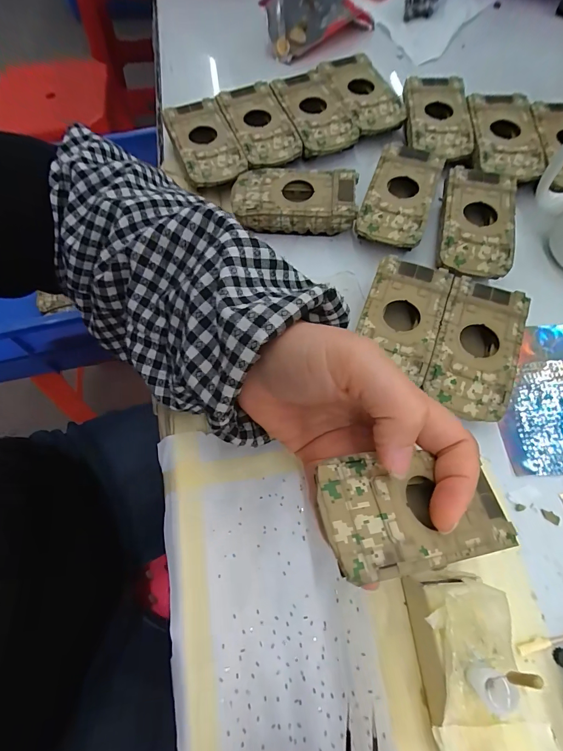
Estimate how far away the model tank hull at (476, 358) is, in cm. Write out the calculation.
Opposite edges: (495, 286), (458, 417)
Real size ≈ 9.0 cm
Size in the image = √((495 - 458)² + (417 - 286)²) = 136 px
Focal length ≈ 360 px
Distance from the camera = focal length × real size / size in the image = 360 × 9.0 / 136 = 23.8 cm
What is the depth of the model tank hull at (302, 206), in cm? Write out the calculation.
Opposite edges: (230, 201), (356, 203)
Real size ≈ 10.0 cm
Size in the image = √((356 - 230)² + (203 - 201)²) = 126 px
Distance from the camera = focal length × real size / size in the image = 360 × 10.0 / 126 = 28.6 cm
